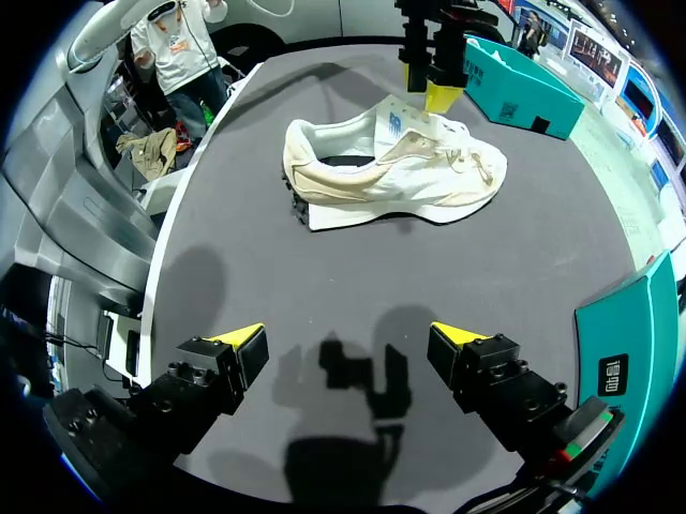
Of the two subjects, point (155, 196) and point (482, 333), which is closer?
point (482, 333)

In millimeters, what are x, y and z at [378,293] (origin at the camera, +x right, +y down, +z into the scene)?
(32, 50, 234)

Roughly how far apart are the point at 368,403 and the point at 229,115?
645mm

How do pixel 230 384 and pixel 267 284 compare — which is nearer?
pixel 230 384

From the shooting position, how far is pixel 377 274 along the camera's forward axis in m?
0.243

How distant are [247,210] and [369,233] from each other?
0.176m

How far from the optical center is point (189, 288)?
9.99 inches

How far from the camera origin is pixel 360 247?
0.259m

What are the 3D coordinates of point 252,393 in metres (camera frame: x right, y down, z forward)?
(-0.103, 0.160, 0.193)

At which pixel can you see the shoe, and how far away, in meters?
(397, 176), 0.208 meters

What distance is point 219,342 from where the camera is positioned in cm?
7.2

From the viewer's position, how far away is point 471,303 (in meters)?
0.218

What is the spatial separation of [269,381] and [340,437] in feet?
0.311

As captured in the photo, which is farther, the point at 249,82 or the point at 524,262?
the point at 249,82

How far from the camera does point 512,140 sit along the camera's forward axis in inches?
13.22

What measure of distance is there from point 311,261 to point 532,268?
0.286 metres

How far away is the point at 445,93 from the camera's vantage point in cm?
14.4

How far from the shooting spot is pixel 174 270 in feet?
0.882
